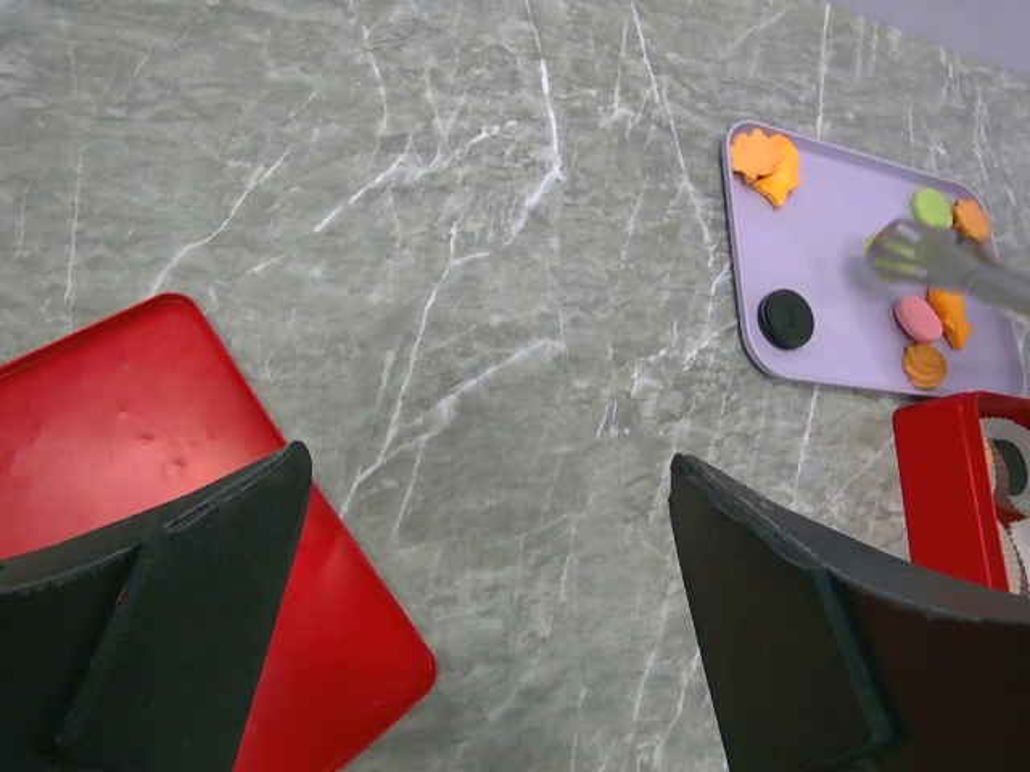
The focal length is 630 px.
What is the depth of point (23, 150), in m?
0.328
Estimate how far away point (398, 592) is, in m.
0.337
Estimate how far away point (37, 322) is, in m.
0.309
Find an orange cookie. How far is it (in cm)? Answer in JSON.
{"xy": [924, 362], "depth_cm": 50.9}
